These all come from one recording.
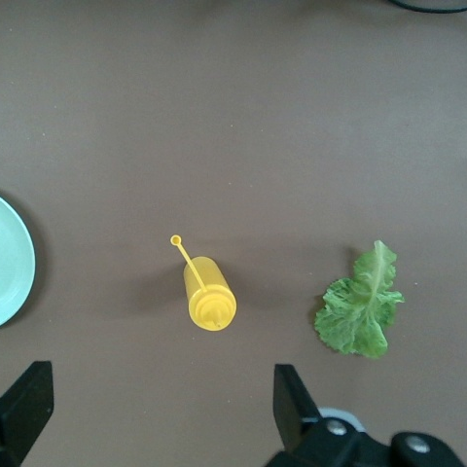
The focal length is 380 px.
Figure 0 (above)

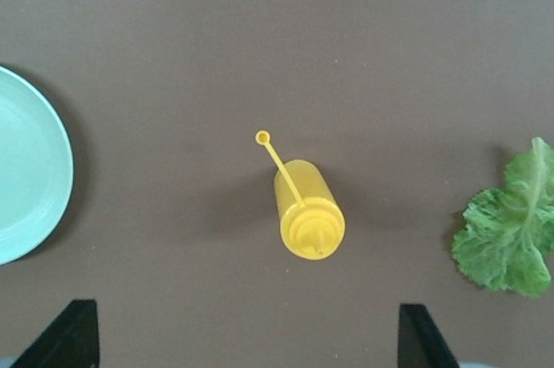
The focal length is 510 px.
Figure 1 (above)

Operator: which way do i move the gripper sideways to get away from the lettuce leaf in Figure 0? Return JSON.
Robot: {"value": "left"}
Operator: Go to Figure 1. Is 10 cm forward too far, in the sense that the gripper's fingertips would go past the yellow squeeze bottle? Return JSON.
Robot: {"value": false}
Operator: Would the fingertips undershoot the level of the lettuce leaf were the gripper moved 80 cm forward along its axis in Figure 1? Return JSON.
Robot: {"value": false}
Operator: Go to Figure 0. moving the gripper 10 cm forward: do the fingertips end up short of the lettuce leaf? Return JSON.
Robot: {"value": true}
